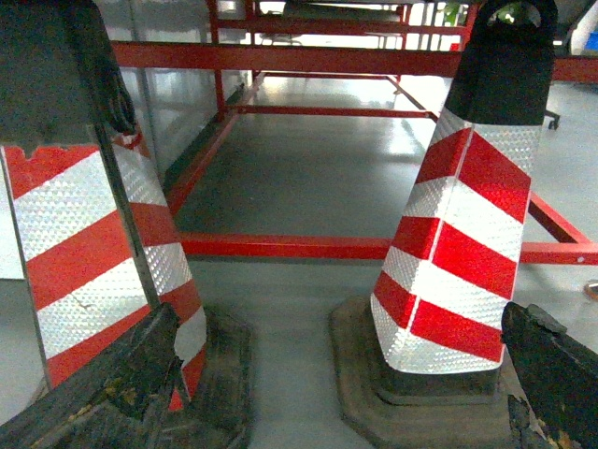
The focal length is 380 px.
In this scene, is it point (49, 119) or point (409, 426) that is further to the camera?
point (409, 426)

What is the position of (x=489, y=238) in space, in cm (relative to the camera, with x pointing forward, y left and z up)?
(54.1, -26.0, -0.8)

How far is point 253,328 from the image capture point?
84.3 cm

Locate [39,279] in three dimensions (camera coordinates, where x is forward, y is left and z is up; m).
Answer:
(0.447, 0.319, -0.055)

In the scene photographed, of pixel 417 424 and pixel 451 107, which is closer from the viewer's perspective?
pixel 451 107

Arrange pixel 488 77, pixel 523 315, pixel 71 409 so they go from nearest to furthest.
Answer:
pixel 71 409 < pixel 523 315 < pixel 488 77

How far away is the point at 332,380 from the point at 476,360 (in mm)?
269

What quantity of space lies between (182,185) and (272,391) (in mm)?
696

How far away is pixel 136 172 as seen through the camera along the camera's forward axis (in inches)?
18.09

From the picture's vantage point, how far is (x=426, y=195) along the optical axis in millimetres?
572

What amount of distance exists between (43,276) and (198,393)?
1.028ft

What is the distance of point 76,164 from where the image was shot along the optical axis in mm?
400

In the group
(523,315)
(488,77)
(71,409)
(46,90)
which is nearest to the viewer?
(71,409)

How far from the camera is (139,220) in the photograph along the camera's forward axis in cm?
45.2

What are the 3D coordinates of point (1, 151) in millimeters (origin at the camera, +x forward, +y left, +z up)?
(390, 318, 86)

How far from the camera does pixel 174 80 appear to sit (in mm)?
1399

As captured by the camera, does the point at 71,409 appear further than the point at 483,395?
No

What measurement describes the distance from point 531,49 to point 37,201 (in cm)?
59.3

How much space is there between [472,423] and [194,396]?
1.535ft

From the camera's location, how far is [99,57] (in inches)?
15.28

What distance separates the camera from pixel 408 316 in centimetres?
60.2

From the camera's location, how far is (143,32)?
1108 millimetres

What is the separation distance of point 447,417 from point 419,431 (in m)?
0.059
